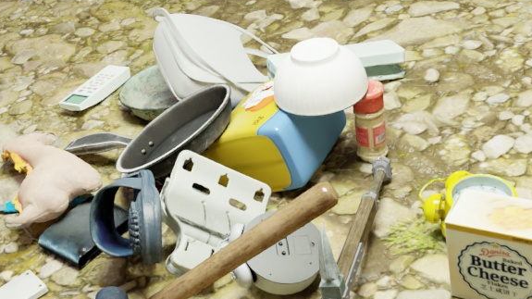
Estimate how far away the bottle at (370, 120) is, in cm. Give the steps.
Endpoints: (368, 80), (374, 160)
Actual span: about 10.4 cm
Span in pixels = sqrt((374 - 368)^2 + (160 - 80)^2) = 80 px
Focal length: about 850 px
Distance from the camera = focal length * actual span / span in pixels = 850 * 10.4 / 80 = 110.5 cm
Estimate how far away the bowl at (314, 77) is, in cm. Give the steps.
Endpoints: (272, 79), (368, 78)
Actual span: about 11.8 cm
Span in pixels = sqrt((368 - 272)^2 + (79 - 78)^2) = 96 px
Distance from the camera = focal length * actual span / span in pixels = 850 * 11.8 / 96 = 104.5 cm
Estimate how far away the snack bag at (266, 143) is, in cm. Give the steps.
Endpoints: (232, 110), (325, 159)
Actual span: about 14.4 cm
Span in pixels = sqrt((325 - 232)^2 + (159 - 110)^2) = 105 px
Distance from the camera = focal length * actual span / span in pixels = 850 * 14.4 / 105 = 116.6 cm
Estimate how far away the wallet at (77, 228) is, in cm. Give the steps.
Endpoints: (59, 257), (120, 207)
Actual span: about 10.6 cm
Span in pixels = sqrt((120 - 59)^2 + (257 - 207)^2) = 79 px
Distance from the camera = focal length * actual span / span in pixels = 850 * 10.6 / 79 = 114.1 cm
